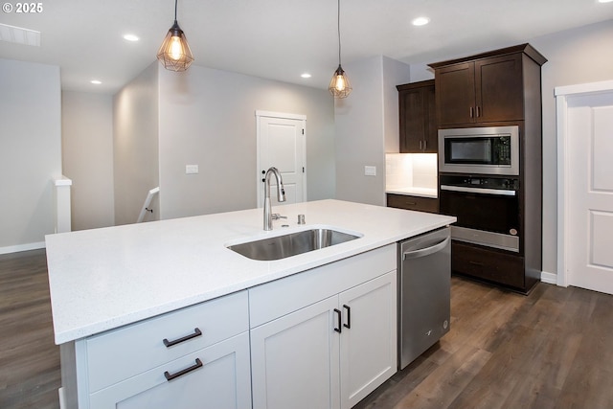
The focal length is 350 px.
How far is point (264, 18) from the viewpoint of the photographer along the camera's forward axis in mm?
3174

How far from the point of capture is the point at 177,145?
15.2 feet

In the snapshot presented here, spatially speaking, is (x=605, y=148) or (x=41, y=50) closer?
(x=605, y=148)

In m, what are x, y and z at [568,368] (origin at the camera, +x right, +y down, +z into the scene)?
(1.64, 1.02, 2.18)

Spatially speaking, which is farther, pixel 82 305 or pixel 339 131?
pixel 339 131

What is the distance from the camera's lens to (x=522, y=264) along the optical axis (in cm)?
332

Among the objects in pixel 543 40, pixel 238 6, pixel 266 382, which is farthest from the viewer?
pixel 543 40

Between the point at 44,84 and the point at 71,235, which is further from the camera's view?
the point at 44,84

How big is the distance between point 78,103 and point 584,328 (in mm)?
7996

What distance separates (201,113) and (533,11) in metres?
3.88

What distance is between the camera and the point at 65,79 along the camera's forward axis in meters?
5.57

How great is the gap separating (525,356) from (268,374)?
1907mm

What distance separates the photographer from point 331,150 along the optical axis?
6.62 m

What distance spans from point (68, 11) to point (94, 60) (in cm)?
164

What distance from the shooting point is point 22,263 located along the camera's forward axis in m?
4.49

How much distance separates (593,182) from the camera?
340 cm

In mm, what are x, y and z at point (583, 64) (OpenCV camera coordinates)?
(2647, -1335, 3336)

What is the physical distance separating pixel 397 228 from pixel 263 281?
1.04 metres

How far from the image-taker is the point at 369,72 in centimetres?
447

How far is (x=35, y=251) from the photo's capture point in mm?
5102

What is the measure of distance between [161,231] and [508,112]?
10.5 ft

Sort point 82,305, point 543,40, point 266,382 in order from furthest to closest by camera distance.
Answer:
point 543,40, point 266,382, point 82,305

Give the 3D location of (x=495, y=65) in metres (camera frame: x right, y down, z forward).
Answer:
(1.81, -1.33, 3.34)
